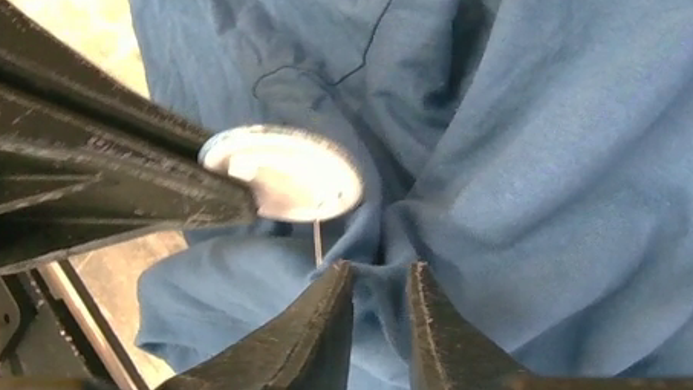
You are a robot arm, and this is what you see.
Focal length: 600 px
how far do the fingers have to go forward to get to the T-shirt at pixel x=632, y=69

It's 60 mm.

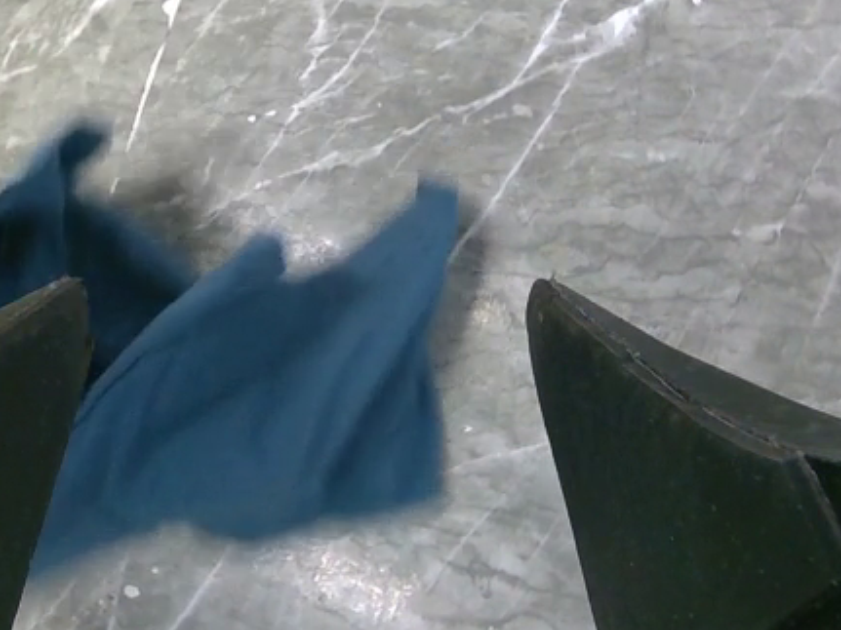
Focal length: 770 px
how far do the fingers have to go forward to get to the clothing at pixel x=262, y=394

It's 69 mm.

